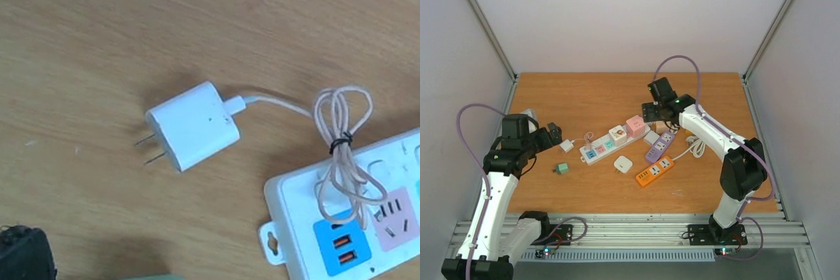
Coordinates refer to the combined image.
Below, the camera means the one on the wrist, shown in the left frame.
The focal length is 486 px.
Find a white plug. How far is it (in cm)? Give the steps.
Position in the image: (192, 129)
Edges: (177, 96), (207, 156)
Size in the image = √((207 - 177)² + (156 - 96)²) = 67 px
Physical size ≈ 4.1 cm
Depth = focal length × physical size / size in the image = 486 × 4.1 / 67 = 29.7 cm
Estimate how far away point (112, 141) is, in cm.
29.6
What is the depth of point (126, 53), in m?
0.31
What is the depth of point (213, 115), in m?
0.30
